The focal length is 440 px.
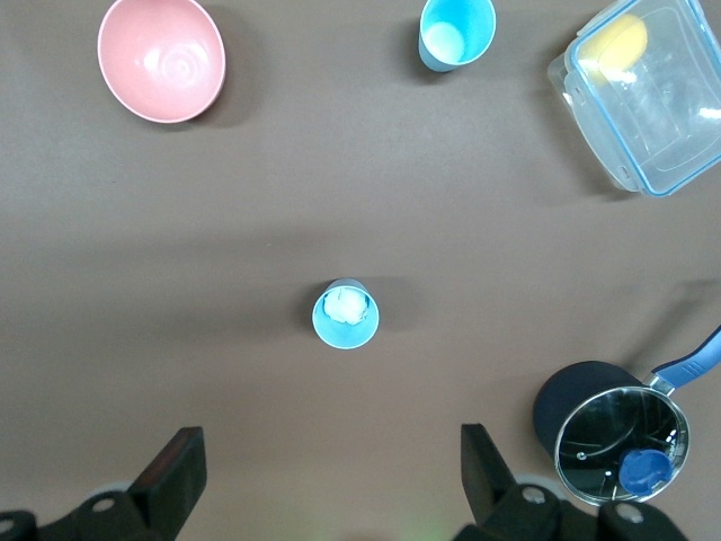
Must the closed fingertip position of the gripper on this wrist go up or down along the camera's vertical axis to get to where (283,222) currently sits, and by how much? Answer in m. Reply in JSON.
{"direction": "up", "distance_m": 0.123}

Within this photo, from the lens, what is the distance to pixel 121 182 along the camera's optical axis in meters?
0.540

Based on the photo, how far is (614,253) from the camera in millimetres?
570

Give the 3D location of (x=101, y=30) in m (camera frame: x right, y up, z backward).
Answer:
(-0.276, 0.254, -0.455)

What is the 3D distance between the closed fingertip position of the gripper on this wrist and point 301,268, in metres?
0.417

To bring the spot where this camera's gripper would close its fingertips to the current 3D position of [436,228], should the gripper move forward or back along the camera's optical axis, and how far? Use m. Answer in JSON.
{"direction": "forward", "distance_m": 0.396}

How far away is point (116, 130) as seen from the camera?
526 mm

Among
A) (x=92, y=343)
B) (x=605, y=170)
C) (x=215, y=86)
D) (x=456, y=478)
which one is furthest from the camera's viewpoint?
(x=456, y=478)

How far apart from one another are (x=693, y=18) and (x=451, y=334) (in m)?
0.440

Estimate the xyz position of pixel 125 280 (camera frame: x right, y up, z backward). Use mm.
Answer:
(-312, -10, -568)

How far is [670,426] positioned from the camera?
1.825 ft

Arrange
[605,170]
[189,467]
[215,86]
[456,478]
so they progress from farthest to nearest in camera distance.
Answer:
[456,478]
[605,170]
[215,86]
[189,467]

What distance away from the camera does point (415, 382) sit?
608mm

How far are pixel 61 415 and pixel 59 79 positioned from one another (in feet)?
1.467

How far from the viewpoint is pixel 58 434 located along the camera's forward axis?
0.617 m

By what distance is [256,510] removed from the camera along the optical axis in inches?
25.61

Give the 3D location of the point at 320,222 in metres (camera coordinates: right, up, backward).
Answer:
(-0.054, 0.063, -0.556)

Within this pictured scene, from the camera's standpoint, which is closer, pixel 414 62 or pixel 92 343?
pixel 414 62

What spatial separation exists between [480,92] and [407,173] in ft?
0.421

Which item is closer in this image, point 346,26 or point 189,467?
point 189,467

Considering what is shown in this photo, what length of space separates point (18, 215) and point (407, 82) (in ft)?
1.686

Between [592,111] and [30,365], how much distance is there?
30.61 inches

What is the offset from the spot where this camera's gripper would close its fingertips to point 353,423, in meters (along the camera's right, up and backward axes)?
(-0.004, -0.155, -0.456)

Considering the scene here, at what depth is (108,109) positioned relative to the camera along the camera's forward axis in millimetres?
521

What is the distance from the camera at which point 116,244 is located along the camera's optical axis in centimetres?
55.7

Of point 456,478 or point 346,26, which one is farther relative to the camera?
point 456,478

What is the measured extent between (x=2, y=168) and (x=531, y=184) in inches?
25.87
